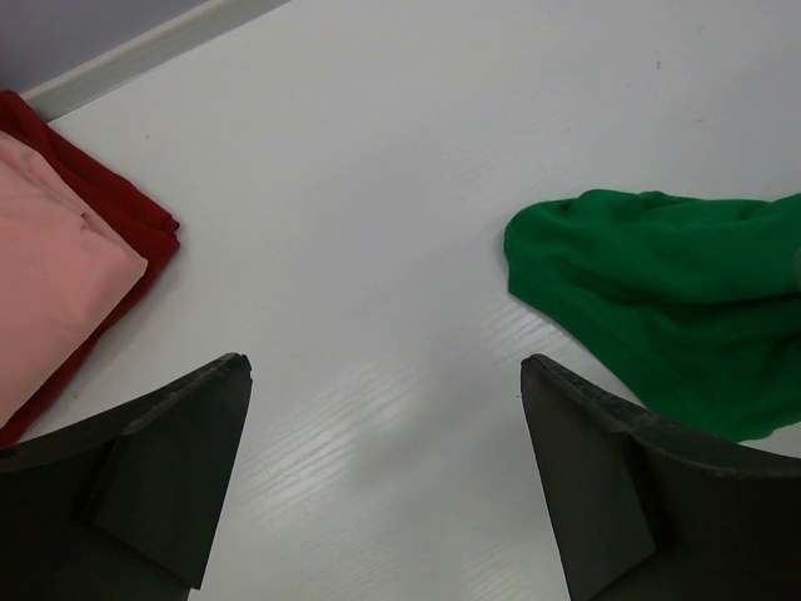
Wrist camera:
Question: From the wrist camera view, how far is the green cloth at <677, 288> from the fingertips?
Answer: 203 mm

